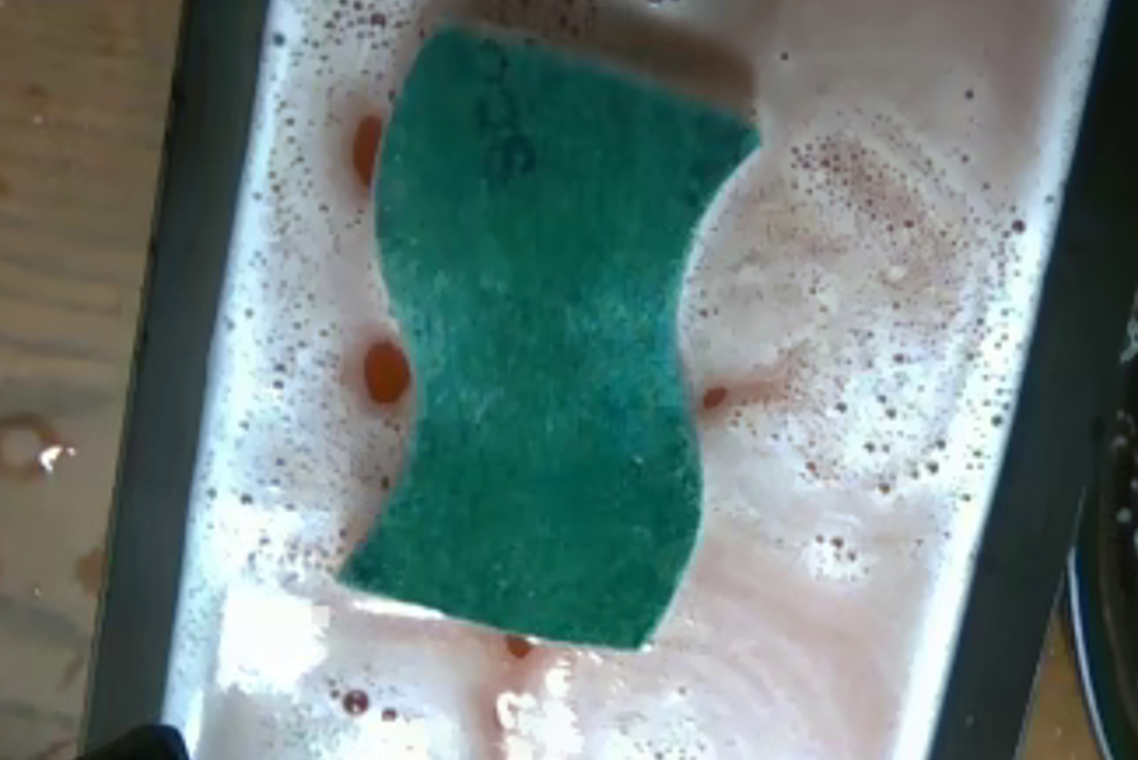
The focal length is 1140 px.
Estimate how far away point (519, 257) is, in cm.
22.3
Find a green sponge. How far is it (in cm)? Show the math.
Location: (551, 166)
Edge pixels: (494, 626), (582, 62)
Size in the image = sqrt((582 - 494)**2 + (626 - 62)**2) = 571 px
Real size ~ 11.5 cm
Depth = focal length * real size / size in the image = 1140 * 11.5 / 571 = 23.0 cm
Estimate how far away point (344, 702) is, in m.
0.252
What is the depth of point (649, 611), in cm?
24.1
